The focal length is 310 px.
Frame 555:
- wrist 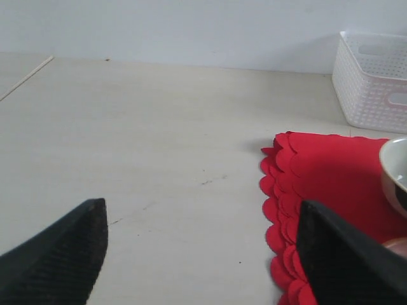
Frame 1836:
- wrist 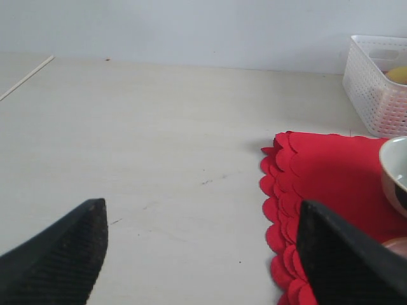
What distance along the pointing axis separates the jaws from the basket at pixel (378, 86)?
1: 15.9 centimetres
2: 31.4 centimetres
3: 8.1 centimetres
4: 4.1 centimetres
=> 2: 31.4 centimetres
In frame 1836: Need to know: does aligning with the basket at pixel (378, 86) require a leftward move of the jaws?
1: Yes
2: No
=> 2: No
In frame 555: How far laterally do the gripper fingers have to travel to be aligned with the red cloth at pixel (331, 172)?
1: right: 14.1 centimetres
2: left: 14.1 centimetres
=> 1: right: 14.1 centimetres
